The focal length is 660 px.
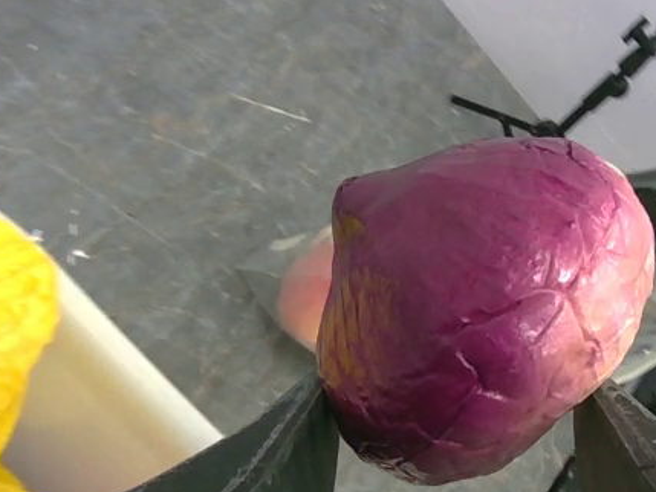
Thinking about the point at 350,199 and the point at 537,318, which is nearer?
the point at 537,318

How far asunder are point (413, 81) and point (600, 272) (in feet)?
2.109

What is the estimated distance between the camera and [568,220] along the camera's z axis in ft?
0.337

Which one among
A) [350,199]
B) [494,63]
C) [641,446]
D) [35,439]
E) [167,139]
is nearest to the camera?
[641,446]

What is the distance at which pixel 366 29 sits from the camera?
725 millimetres

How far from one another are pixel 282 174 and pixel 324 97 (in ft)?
0.384

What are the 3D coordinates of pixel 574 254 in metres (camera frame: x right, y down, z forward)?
(0.039, 0.001, 0.101)

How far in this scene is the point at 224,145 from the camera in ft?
1.765

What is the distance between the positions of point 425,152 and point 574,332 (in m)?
0.573

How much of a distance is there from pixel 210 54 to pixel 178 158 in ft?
0.399

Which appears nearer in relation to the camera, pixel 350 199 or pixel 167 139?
pixel 350 199

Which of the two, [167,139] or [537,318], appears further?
[167,139]

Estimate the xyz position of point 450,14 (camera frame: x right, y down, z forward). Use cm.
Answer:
(15.6, -29.2, 83.8)

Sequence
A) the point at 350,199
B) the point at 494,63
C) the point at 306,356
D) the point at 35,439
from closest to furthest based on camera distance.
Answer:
the point at 350,199, the point at 35,439, the point at 306,356, the point at 494,63

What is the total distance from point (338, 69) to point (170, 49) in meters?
0.164

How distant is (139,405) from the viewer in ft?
0.846

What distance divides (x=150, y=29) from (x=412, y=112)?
0.252m

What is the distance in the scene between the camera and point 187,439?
0.833 ft

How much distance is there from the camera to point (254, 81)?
1.950 feet

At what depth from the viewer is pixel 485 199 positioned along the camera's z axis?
10.7cm

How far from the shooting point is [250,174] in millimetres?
535

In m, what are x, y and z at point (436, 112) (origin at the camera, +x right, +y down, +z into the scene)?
(0.117, -0.142, 0.706)

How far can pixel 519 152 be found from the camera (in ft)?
0.376
